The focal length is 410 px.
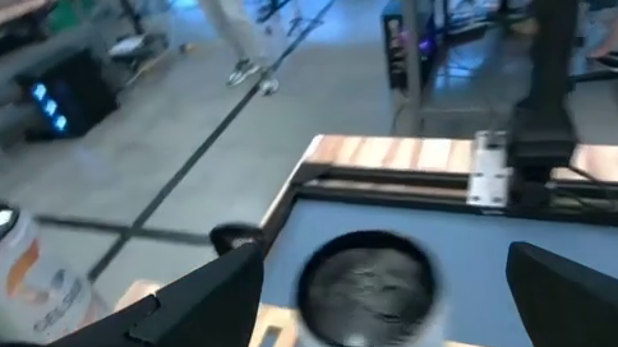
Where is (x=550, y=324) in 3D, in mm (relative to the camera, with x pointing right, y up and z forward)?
(51, -32, 82)

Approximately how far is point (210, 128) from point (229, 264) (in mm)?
2900

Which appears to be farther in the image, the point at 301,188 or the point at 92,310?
the point at 301,188

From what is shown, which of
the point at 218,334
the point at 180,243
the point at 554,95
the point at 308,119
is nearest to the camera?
the point at 218,334

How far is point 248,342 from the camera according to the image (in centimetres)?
9.6

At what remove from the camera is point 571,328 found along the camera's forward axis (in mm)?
75

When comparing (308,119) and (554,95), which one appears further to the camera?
(308,119)

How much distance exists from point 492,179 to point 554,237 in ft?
0.434

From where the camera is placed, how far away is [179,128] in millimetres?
3010

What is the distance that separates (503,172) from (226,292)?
25.35 inches

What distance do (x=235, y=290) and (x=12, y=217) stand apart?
8.77 inches

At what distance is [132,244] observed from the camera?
2046mm

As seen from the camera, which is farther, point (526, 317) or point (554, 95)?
point (554, 95)

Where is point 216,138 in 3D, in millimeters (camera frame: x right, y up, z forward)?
(-591, 225, 2754)

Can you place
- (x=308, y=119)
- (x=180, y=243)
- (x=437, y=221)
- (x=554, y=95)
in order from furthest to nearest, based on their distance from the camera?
(x=308, y=119)
(x=180, y=243)
(x=437, y=221)
(x=554, y=95)

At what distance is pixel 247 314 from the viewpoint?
0.308ft

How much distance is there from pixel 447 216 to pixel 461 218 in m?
0.022

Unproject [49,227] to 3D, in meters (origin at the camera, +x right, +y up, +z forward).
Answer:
(-1.397, -0.296, 2.346)

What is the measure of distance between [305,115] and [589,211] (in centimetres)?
225.7

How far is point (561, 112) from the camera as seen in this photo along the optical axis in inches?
19.29

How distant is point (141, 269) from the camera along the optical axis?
1878 millimetres

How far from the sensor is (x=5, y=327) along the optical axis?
242 mm

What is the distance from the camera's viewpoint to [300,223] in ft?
2.288
